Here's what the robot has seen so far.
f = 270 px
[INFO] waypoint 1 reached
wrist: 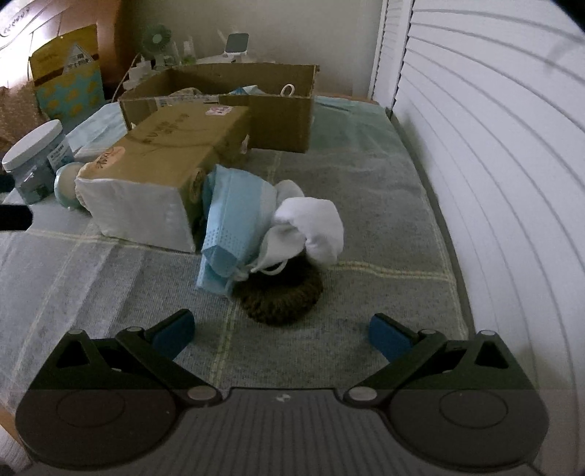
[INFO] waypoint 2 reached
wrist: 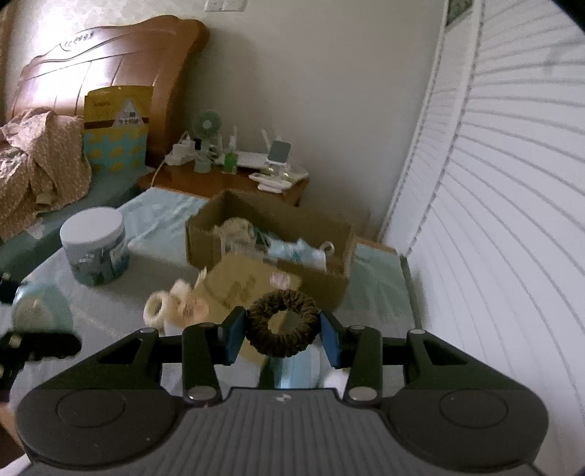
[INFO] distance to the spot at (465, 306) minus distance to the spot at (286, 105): -25 inches
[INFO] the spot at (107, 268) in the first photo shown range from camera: 7 inches
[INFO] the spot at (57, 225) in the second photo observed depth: 21 inches
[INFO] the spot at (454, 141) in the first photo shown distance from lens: 8 inches
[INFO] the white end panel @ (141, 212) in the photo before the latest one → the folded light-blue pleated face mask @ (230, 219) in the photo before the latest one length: 3 inches
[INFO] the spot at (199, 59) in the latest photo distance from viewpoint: 34 inches
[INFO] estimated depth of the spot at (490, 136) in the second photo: 10 inches
